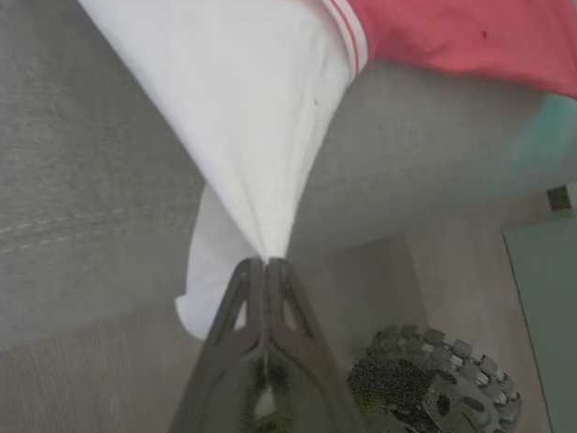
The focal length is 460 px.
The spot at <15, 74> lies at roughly five inches from the camera.
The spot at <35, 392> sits seventeen inches from the camera.
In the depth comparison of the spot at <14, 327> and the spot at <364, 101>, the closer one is the spot at <14, 327>.
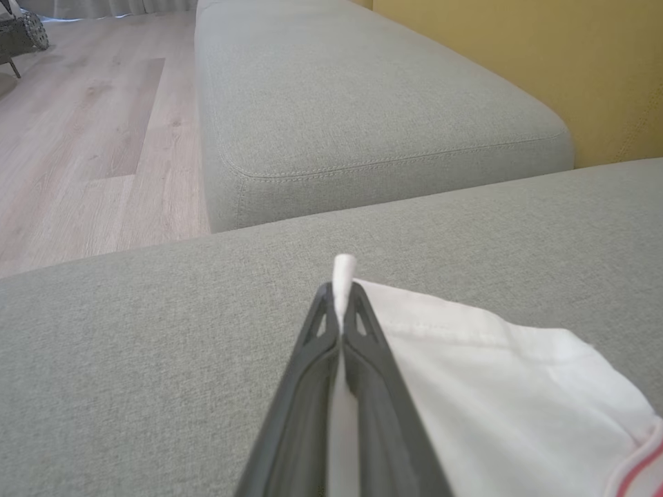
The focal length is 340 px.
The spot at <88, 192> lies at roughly thirty-six inches from the camera.
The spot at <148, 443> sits six inches from the camera.
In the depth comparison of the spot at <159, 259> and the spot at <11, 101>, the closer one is the spot at <159, 259>.
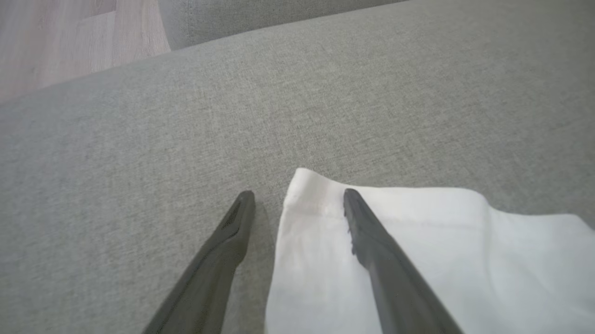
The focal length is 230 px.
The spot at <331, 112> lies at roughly five inches from the camera.
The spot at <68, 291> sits four inches from the camera.
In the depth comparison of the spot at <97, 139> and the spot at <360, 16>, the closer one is the spot at <97, 139>.
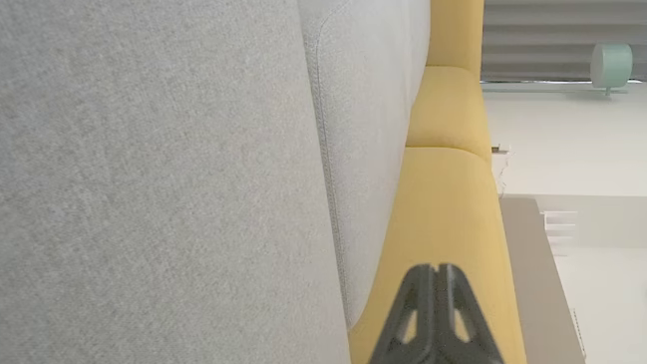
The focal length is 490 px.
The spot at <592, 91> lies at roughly one hundred twenty-nine inches from the camera.
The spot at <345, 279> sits thirty-one inches from the camera.
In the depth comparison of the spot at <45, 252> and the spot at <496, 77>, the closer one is the spot at <45, 252>.
